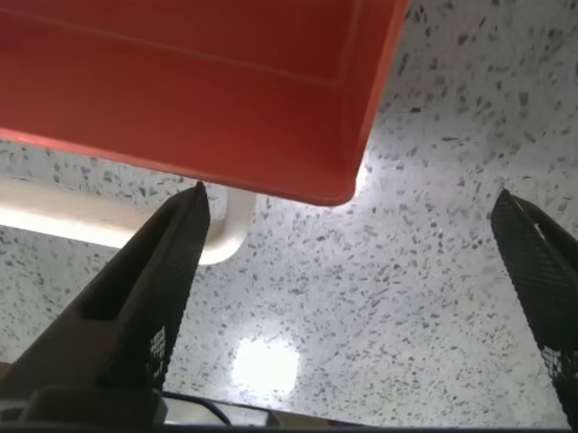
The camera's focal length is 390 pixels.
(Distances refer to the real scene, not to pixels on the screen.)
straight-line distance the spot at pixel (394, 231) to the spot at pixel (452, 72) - 66 mm
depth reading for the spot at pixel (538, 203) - 146 mm
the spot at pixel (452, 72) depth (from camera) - 124 mm
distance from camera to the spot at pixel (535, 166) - 137 mm
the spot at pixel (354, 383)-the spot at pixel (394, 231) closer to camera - The spot at pixel (394, 231)
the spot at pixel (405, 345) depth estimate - 200 mm
